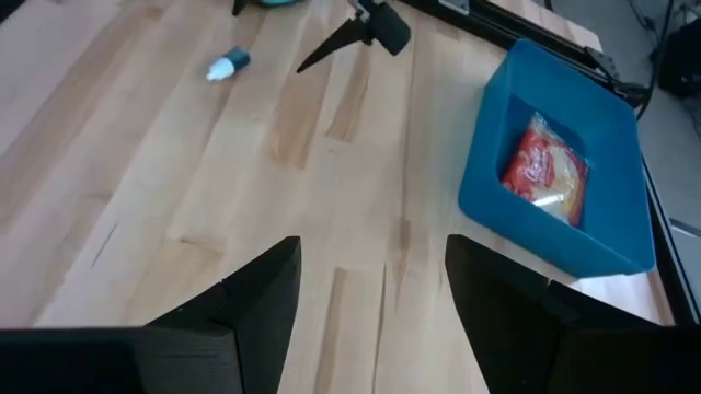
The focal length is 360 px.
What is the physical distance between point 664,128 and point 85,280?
324.8 centimetres

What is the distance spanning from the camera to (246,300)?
0.218 feet

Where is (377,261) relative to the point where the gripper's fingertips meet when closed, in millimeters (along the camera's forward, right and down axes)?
(202, 15, 39)

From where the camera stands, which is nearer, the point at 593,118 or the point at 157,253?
the point at 157,253

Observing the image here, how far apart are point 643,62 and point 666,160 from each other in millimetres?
1061

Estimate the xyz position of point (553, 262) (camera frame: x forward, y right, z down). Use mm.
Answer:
(370, 215, 71)

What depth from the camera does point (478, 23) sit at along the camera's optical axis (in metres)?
0.523

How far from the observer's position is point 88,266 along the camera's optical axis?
0.774 feet

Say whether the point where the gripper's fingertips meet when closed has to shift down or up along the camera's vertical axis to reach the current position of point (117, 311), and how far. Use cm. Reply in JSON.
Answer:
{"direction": "down", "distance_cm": 5.8}

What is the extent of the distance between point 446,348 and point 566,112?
0.381 metres

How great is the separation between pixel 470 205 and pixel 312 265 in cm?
17.1

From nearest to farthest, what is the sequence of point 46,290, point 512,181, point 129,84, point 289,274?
point 289,274 → point 46,290 → point 129,84 → point 512,181

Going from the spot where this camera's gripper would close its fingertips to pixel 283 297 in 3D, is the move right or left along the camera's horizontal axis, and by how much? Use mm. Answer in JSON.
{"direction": "left", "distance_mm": 26}

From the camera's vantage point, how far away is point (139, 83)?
1.017 feet

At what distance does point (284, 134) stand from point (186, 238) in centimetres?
13.0

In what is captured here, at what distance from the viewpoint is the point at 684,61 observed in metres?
2.613

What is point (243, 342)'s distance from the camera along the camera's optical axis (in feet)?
0.201

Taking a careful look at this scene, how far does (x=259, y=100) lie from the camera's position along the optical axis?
34.6 centimetres

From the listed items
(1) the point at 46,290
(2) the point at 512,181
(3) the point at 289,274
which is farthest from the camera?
(2) the point at 512,181

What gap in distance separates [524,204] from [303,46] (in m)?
0.284

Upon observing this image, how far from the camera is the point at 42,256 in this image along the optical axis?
0.753 ft

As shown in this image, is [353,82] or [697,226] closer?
[353,82]

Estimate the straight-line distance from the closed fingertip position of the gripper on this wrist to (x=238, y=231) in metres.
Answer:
0.198

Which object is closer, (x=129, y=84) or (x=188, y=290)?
(x=188, y=290)

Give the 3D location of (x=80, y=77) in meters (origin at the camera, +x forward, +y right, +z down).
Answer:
(0.294, -0.224, -0.098)

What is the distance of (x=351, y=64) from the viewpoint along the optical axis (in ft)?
1.360

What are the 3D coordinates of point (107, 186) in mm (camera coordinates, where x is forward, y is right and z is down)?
(263, -179, -6)
